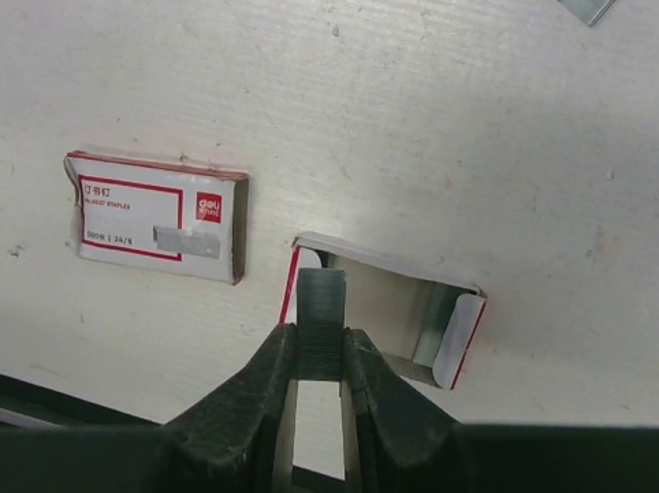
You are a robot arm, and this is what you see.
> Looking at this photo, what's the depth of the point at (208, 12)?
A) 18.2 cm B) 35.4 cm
A
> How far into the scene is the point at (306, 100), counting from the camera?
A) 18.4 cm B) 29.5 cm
A
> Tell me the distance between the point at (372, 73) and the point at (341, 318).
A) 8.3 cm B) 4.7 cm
A
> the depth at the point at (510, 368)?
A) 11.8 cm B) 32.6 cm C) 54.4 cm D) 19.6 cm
D
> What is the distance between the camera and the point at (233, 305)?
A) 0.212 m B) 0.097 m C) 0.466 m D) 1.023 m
A
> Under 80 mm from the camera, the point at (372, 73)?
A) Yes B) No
B
